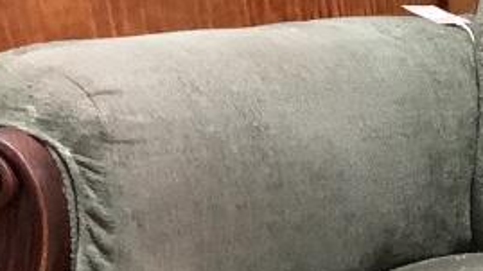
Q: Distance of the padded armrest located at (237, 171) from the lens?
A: About 1.77 m.
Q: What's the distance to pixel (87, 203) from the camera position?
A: About 1.68 m.
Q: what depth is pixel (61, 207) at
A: About 1.68 m.
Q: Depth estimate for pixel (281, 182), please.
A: About 1.81 m.
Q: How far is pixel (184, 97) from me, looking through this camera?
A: About 1.74 m.
